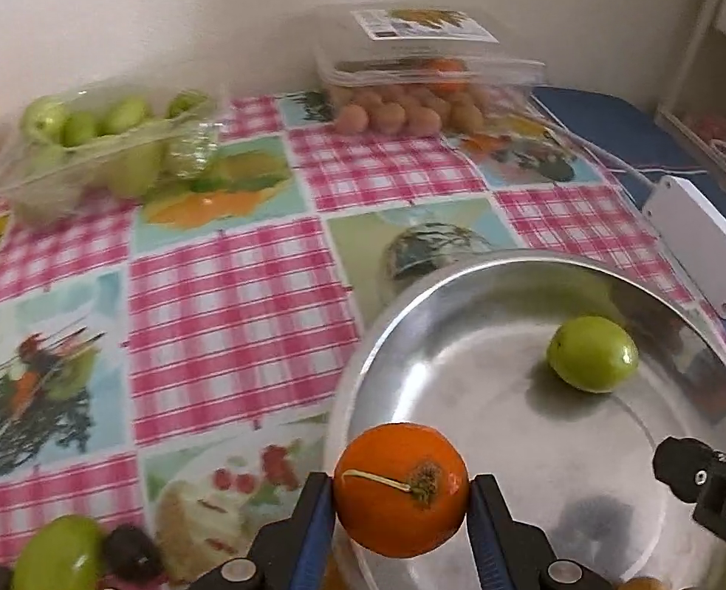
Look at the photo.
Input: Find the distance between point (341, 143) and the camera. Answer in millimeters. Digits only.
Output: 356
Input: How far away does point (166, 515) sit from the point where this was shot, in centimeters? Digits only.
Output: 17.1
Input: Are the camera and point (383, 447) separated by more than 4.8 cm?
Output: Yes.
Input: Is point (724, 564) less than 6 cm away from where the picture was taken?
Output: No.
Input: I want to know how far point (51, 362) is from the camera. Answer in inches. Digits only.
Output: 8.5
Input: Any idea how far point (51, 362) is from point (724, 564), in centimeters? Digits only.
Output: 38.4
